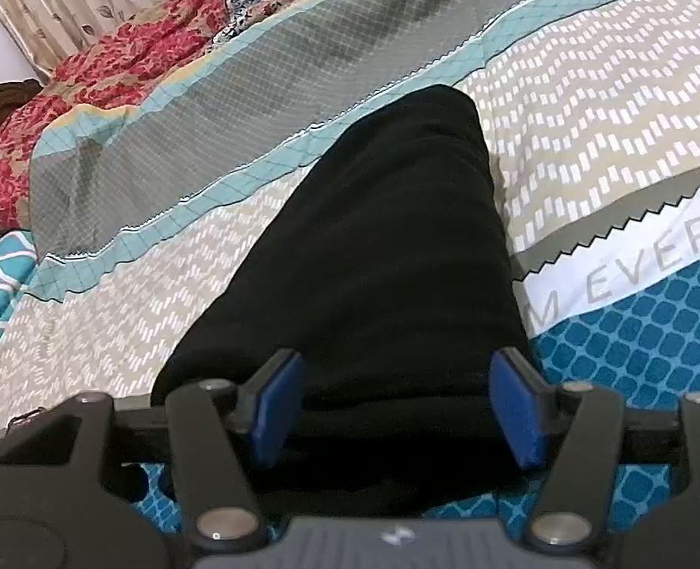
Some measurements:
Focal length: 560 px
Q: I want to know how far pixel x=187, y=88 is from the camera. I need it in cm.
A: Its depth is about 86.3 cm.
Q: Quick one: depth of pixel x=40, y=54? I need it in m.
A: Maybe 1.458 m.
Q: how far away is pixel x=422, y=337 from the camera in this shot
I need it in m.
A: Somewhere near 0.204 m.
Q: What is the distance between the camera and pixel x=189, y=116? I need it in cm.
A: About 84.8 cm from the camera.
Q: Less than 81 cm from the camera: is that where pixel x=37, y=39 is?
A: nope
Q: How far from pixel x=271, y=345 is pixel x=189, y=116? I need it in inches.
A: Around 28.2 in.
